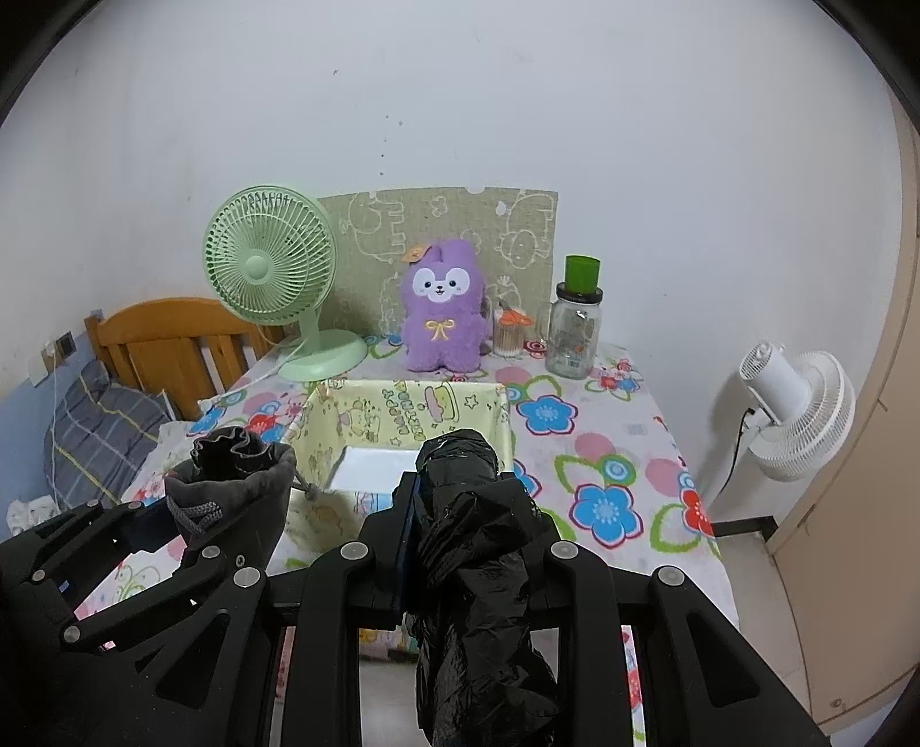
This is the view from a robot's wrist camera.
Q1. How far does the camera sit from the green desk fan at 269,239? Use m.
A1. Roughly 0.392 meters

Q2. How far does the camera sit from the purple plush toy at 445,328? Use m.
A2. Roughly 0.538 meters

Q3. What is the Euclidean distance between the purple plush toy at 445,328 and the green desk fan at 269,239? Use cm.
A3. Roughly 29.3 centimeters

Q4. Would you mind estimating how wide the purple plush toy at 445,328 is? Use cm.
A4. Roughly 12.3 centimeters

